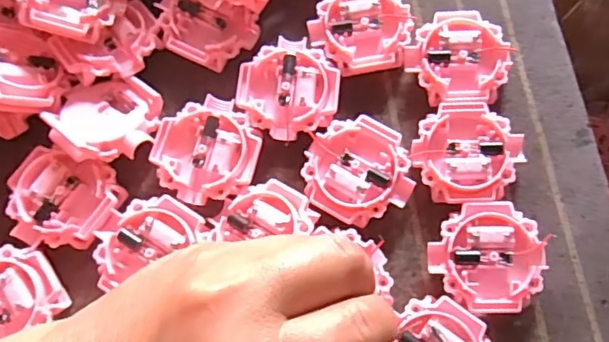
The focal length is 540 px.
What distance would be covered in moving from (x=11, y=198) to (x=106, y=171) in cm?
4.7

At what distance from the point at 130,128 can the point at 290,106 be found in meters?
0.080

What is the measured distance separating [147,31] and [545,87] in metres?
0.217

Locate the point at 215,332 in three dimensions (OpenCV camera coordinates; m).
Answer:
(-0.025, 0.046, 0.157)

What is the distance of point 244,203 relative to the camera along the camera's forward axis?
270mm

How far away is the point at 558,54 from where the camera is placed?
0.288 meters

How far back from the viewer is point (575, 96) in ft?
0.918

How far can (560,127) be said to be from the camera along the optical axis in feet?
0.904

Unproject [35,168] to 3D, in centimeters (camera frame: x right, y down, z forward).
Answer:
(-13.3, -0.1, 28.6)

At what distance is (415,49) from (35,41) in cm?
20.2

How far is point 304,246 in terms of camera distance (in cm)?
18.1

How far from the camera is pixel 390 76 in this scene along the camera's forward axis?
297 millimetres

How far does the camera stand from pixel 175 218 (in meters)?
0.273

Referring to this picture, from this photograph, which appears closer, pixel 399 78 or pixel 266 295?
pixel 266 295

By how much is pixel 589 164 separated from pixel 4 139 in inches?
12.09

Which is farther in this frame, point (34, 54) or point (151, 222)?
point (34, 54)

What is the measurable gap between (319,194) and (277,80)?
6.7cm

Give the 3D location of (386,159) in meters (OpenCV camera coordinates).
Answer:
(0.042, -0.006, 0.270)

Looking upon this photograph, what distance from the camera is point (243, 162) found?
0.278 metres

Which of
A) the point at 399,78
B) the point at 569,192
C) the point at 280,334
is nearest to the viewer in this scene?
the point at 280,334

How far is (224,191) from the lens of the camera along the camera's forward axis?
27.5 cm

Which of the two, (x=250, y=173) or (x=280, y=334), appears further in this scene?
(x=250, y=173)

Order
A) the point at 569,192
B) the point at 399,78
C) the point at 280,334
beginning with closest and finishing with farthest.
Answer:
1. the point at 280,334
2. the point at 569,192
3. the point at 399,78
